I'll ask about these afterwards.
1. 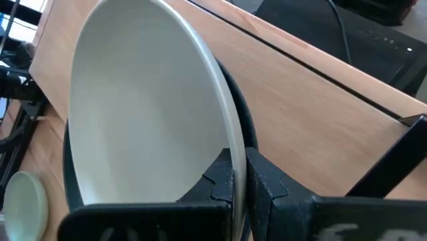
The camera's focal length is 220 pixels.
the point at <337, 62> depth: 25.8 cm
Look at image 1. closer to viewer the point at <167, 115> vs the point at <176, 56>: The point at <176, 56>
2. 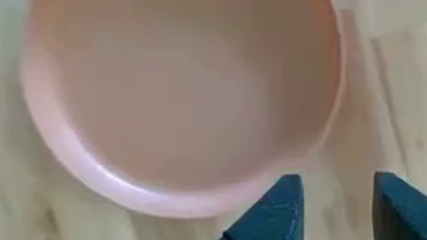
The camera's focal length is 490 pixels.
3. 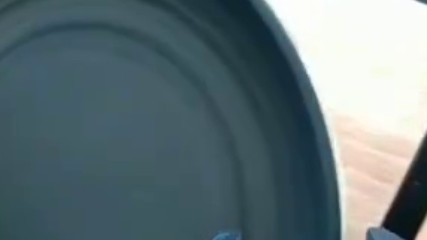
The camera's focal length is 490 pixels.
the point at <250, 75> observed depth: 16.4 cm
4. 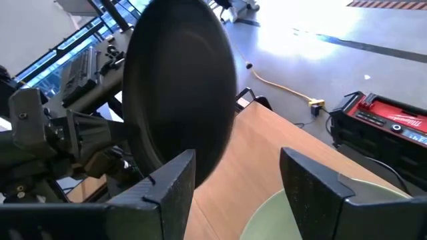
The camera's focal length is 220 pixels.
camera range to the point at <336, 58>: 180.3 cm
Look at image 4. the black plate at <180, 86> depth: 23.5 cm
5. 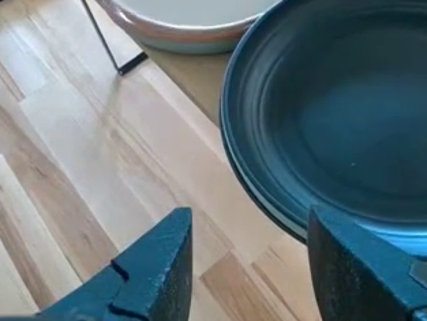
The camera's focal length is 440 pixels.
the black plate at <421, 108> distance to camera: 25.3 cm
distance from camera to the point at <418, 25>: 27.5 cm
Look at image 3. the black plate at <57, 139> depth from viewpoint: 19.1 cm
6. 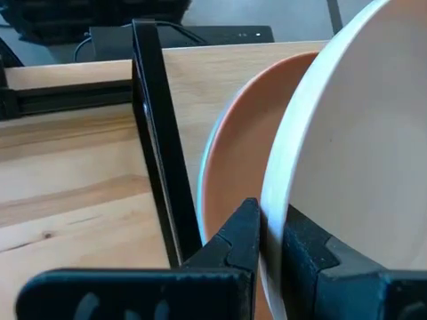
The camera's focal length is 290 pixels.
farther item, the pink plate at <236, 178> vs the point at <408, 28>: The pink plate at <236, 178>
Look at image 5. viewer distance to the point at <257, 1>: 35.1 cm
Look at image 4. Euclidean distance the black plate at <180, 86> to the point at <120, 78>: 66.9 cm
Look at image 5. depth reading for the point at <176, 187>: 45.1 cm
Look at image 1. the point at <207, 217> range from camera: 3.5 cm
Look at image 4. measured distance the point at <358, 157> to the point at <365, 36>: 154.3 cm
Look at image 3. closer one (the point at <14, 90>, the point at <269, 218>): The point at <269, 218>
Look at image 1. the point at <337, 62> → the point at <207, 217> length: 28.0 cm
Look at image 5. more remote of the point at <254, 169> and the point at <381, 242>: The point at <254, 169>
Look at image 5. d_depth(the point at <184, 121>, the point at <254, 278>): 8.2 cm
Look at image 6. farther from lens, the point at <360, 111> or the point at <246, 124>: The point at <246, 124>
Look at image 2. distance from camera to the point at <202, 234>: 31.7 cm
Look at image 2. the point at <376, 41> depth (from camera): 29.2 cm
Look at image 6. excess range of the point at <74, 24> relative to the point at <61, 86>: 62.0 cm
